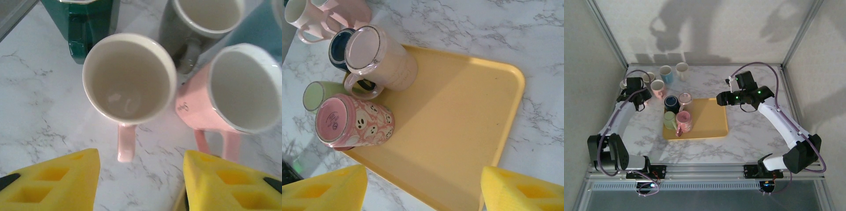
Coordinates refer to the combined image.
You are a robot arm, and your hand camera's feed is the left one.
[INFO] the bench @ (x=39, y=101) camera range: 9 in
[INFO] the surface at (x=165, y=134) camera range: 10 in
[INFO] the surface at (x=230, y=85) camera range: 7 in
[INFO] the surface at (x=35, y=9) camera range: 10 in
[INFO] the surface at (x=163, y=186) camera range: 9 in
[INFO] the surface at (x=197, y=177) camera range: 3 in
